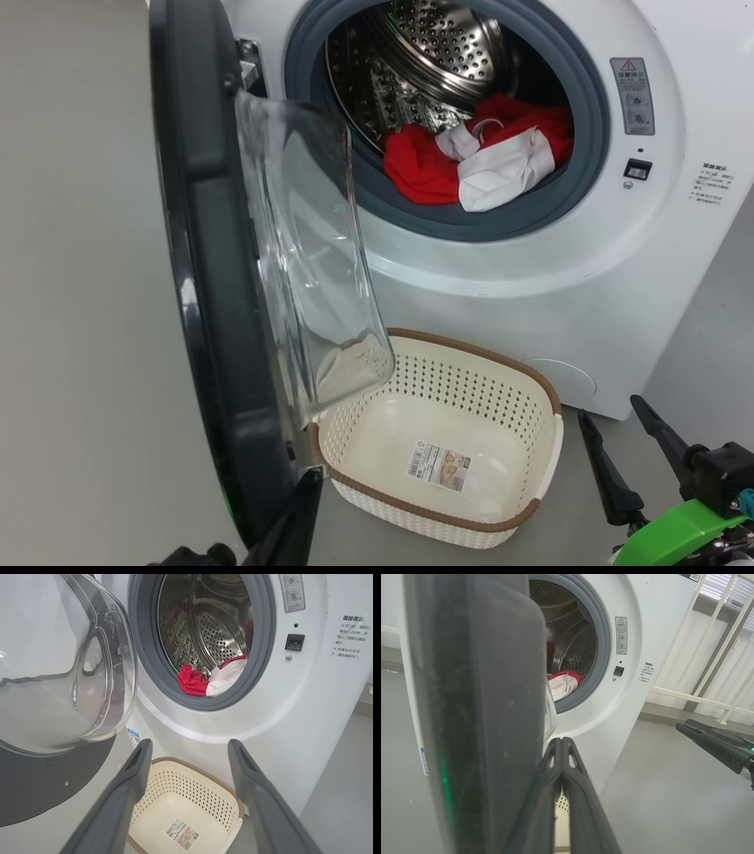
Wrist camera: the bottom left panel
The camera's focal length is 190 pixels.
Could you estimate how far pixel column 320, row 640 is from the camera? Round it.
about 0.27 m

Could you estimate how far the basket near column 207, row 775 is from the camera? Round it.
about 0.51 m

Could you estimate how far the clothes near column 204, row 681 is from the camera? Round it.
about 0.54 m

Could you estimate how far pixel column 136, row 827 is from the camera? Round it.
about 0.54 m

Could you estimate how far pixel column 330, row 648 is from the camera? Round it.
about 0.25 m

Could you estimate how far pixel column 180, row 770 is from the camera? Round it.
about 0.58 m

